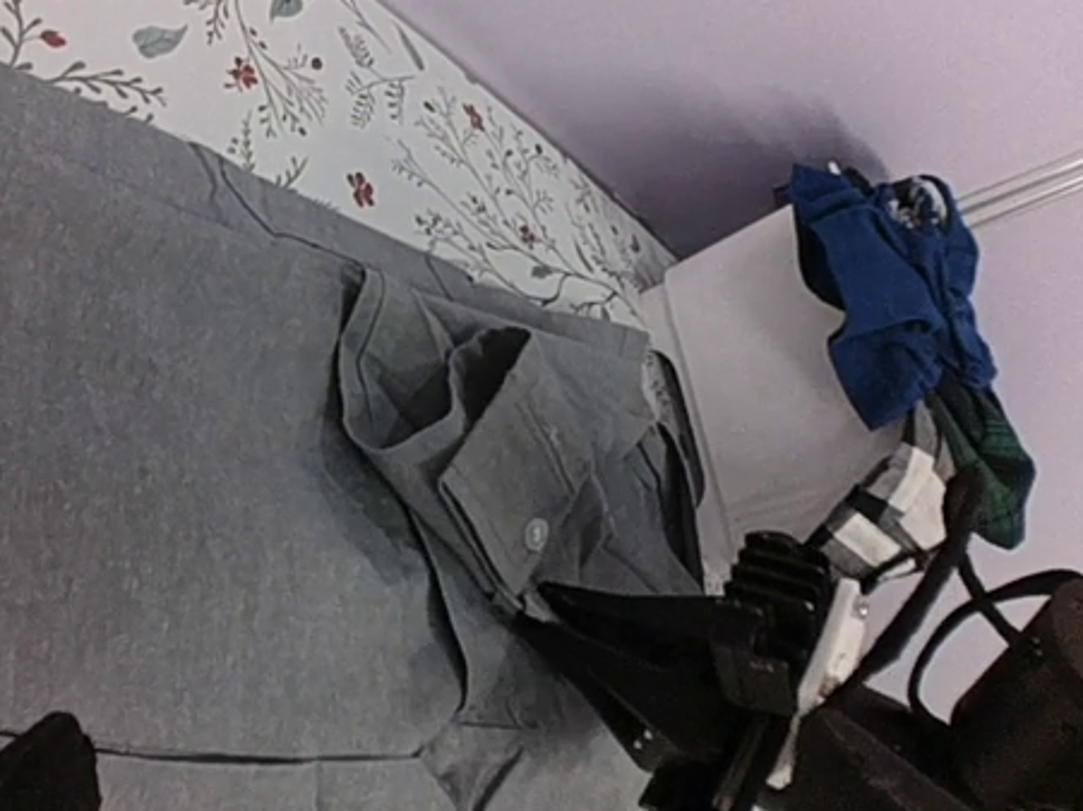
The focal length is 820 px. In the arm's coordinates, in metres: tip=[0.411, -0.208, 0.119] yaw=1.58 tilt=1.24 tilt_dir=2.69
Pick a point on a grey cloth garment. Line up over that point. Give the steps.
Grey cloth garment: pixel (66, 418)
Going straight down, the gripper lands at: (61, 758)
Gap right in the picture ≈ -0.013 m
Gap up in the picture ≈ 0.076 m
Picture right, in the arm's axes = (cos(yaw), sin(yaw)) = (cos(1.58), sin(1.58)) = (-0.009, 1.000)
Picture up, in the arm's axes = (-sin(yaw), cos(yaw)) = (-1.000, -0.009)
Move = gap right × picture right + gap up × picture up = -0.013 × (-0.009, 1.000) + 0.076 × (-1.000, -0.009) = (-0.076, -0.014) m
New position = tip + move = (0.411, -0.208) + (-0.076, -0.014) = (0.335, -0.222) m
Length of the move = √((-0.076)² + (-0.014)²) = 0.077 m
Lined up to begin with (within 0.02 m)? 0.077 ≥ 0.02, so no
